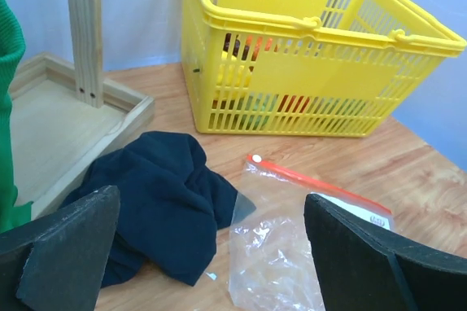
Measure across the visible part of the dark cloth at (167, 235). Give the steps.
Real span ~ 17.9 cm
Opposite edges: (120, 150), (195, 284)
Span in pixels = sqrt((195 - 120)**2 + (284 - 150)**2) = 154 px
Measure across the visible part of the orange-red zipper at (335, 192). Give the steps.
Real span ~ 26.8 cm
Opposite edges: (247, 160), (391, 213)
Span in pixels = sqrt((391 - 247)**2 + (213 - 160)**2) = 153 px
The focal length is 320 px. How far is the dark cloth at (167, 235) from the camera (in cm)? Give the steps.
Depth = focal length * real span / span in pixels = 320 * 17.9 / 154 = 37.2 cm
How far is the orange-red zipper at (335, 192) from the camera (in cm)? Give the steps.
Depth = focal length * real span / span in pixels = 320 * 26.8 / 153 = 56.1 cm
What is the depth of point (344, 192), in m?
0.560
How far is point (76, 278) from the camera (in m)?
0.105
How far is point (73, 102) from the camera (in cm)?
57.1
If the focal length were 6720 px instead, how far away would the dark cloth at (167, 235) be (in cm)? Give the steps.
Depth = focal length * real span / span in pixels = 6720 * 17.9 / 154 = 781.1 cm
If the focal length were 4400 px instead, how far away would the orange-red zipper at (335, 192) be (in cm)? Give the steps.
Depth = focal length * real span / span in pixels = 4400 * 26.8 / 153 = 770.7 cm
